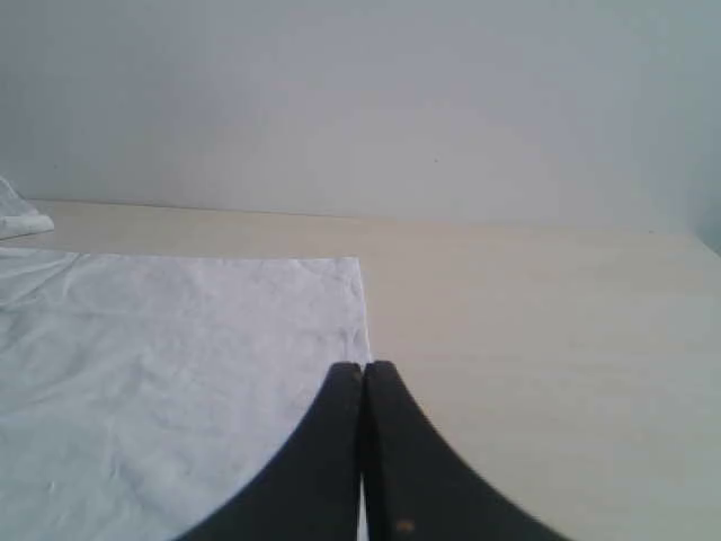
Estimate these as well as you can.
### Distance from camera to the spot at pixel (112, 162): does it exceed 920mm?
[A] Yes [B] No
[B] No

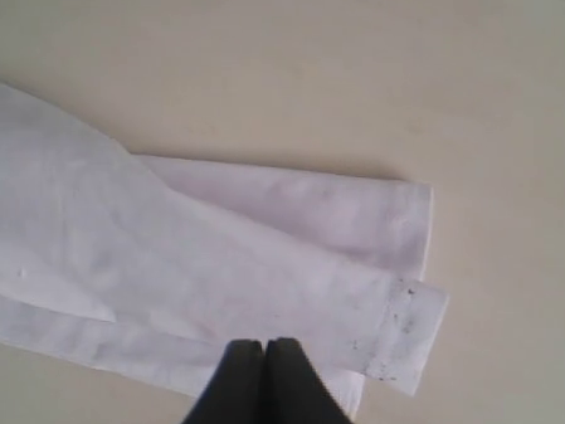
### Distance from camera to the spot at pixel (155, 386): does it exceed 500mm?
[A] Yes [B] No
[B] No

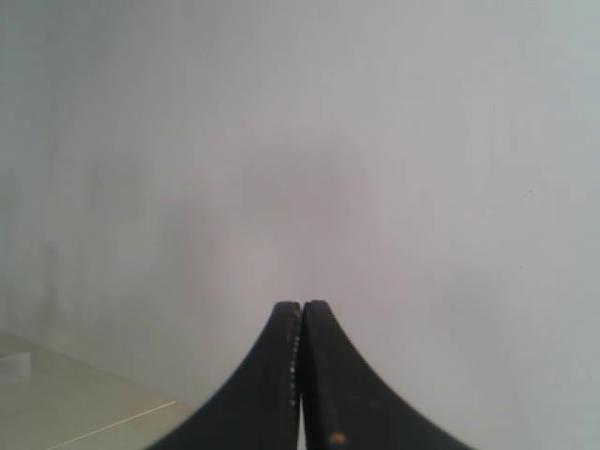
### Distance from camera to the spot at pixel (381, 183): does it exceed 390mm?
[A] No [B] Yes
[B] Yes

